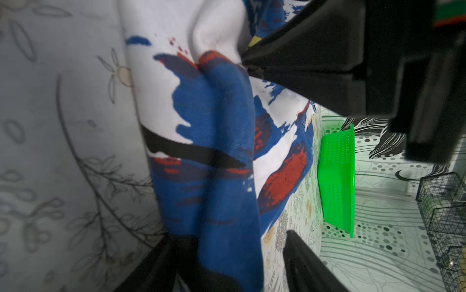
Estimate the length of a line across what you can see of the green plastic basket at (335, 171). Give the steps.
Physical span ≈ 34.8 cm
Edges: (336, 132), (336, 226)
Span in pixels = 226 - 132 = 94 px
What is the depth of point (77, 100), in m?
0.064
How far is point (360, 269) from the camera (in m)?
0.579
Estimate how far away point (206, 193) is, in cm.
8.6
